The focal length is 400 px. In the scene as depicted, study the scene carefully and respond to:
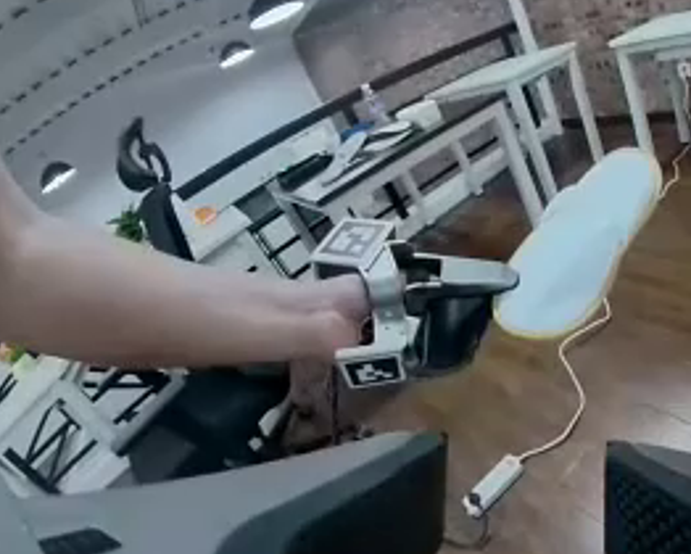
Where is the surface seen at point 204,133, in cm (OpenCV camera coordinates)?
(-210.5, -195.7, 595.4)

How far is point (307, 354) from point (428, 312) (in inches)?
4.54

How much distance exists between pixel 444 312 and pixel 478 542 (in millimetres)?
886

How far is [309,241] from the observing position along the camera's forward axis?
2437 millimetres

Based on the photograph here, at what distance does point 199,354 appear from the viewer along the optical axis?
1.184 feet

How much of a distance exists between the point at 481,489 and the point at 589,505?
298mm

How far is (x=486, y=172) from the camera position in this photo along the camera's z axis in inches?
107.09

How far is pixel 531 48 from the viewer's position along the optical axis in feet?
8.603

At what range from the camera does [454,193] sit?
2.692 meters

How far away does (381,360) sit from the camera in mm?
342

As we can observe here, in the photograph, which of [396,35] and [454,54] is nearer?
[454,54]

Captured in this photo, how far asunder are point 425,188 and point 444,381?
70.78 inches

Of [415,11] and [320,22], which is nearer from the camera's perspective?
[415,11]

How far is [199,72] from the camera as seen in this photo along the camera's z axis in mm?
5713

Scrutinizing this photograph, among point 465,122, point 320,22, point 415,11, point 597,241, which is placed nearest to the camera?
point 597,241

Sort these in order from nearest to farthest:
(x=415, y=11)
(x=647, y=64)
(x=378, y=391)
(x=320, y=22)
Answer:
(x=378, y=391) < (x=647, y=64) < (x=415, y=11) < (x=320, y=22)

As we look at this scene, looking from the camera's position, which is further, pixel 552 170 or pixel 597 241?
pixel 552 170

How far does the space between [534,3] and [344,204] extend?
8.260 ft

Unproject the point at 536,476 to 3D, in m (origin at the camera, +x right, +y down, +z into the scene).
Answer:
(0.466, 0.560, 0.954)

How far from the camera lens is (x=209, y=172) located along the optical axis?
88.57 inches

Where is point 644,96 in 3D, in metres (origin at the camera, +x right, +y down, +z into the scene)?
(1.944, -1.282, 2.037)

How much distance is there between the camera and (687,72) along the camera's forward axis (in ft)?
5.411

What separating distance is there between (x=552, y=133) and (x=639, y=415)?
8.698 feet
